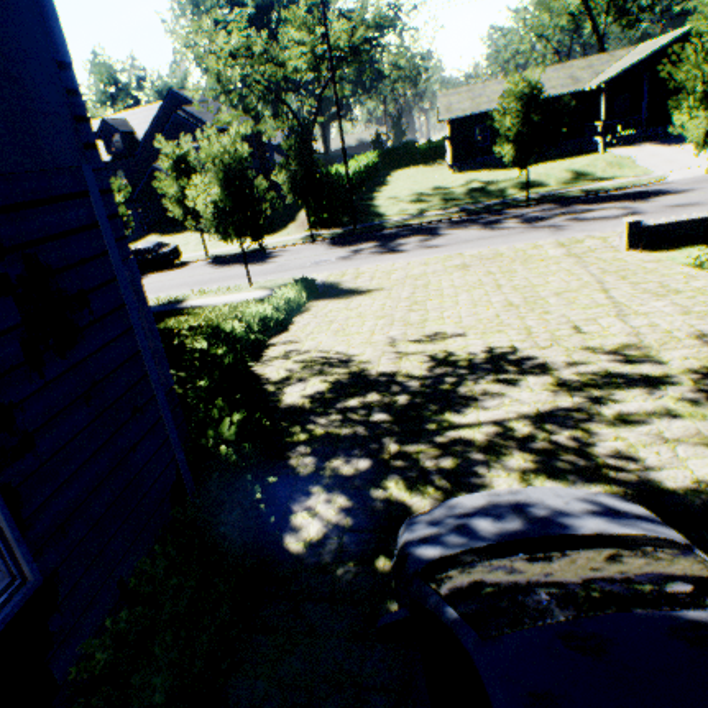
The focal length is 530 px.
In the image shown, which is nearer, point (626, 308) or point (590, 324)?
point (590, 324)

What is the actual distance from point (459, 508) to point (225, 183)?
18.4m

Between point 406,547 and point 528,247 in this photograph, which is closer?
point 406,547

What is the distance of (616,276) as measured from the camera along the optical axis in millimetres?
14106

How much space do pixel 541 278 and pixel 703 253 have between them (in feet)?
14.2

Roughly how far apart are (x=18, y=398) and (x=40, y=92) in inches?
91.2

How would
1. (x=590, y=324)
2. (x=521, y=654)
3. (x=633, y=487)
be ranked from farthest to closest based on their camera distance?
(x=590, y=324), (x=633, y=487), (x=521, y=654)

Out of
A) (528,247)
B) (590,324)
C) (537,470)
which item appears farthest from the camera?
(528,247)

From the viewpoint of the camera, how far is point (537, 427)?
7004 mm

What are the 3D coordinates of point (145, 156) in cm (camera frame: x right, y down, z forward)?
(-1986, -1857, 4886)

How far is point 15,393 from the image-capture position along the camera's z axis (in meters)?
3.21

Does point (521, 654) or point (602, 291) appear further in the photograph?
point (602, 291)

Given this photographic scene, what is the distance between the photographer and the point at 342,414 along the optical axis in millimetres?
8097

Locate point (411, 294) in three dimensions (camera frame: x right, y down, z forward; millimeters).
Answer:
(1622, -1712, 16107)

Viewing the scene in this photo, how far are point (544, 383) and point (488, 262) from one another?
39.7 feet

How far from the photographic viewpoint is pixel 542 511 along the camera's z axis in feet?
13.0

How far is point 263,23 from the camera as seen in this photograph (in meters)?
75.7

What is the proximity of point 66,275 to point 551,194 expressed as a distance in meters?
31.1

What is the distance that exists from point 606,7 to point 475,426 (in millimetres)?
77585

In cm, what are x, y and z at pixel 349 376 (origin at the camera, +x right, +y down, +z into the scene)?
(-13, 43, 943)

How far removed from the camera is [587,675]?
2.16 metres

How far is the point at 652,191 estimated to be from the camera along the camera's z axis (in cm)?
2693

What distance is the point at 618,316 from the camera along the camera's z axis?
34.6ft
